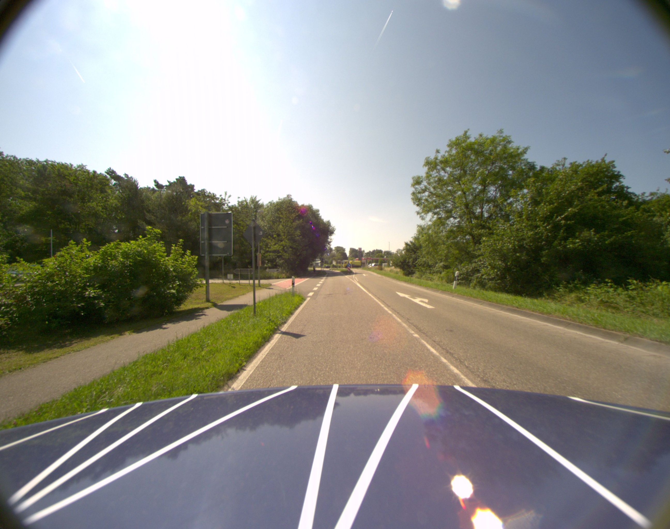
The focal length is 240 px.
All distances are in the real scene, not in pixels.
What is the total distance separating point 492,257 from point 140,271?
14357mm

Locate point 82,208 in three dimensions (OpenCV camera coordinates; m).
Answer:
(-29.10, -6.71, 26.97)

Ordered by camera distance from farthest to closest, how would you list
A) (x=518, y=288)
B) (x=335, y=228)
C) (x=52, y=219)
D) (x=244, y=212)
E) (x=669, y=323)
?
(x=335, y=228)
(x=244, y=212)
(x=52, y=219)
(x=518, y=288)
(x=669, y=323)

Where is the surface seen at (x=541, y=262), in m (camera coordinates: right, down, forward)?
(9.33, -0.22, 10.69)

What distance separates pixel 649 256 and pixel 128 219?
150ft

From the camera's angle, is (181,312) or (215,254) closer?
(181,312)

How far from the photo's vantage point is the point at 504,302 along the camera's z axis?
8.60 metres

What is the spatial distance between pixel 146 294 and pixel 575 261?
1946 cm

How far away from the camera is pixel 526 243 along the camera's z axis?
1062 centimetres

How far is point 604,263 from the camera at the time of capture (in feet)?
34.3

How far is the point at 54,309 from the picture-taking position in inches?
246

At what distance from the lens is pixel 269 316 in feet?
23.0

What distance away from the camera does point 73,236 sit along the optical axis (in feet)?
87.0

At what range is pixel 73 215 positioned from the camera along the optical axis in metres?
25.9

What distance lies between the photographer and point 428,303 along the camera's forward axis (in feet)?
31.1

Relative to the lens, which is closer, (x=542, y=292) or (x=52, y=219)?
(x=542, y=292)

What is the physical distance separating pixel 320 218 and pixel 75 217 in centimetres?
3131

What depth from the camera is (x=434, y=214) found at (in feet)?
50.2

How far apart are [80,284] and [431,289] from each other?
1445cm

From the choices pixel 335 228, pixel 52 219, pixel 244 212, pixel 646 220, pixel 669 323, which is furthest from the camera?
pixel 335 228

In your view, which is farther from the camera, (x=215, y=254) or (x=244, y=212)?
(x=244, y=212)

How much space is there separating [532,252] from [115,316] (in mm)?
16504

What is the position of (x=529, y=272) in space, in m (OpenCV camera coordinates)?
(8.94, 0.24, 10.89)
